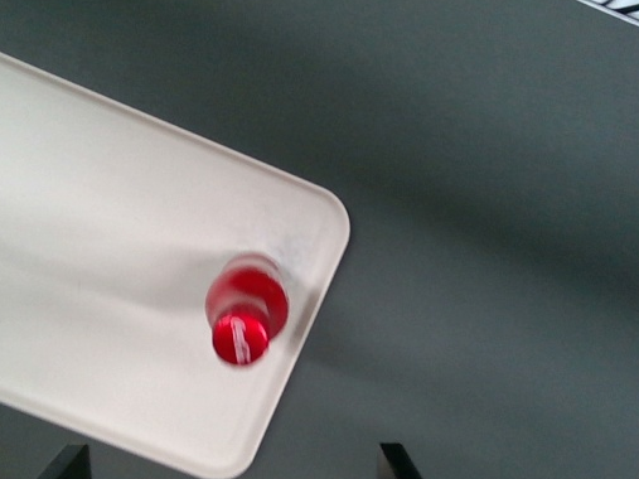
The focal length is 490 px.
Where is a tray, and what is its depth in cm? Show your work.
Position in the image: (44, 232)
Opposite edges: (11, 405), (135, 110)
Size in the image = √((135 − 11)² + (405 − 110)²) = 320 px
True size ≈ 27.3 cm
Depth = focal length × true size ÷ size in the image = 490 × 27.3 ÷ 320 = 41.8 cm
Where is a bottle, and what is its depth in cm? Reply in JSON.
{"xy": [235, 337], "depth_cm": 23.2}
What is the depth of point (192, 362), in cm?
41.6
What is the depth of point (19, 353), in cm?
41.3
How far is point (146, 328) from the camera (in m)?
0.411
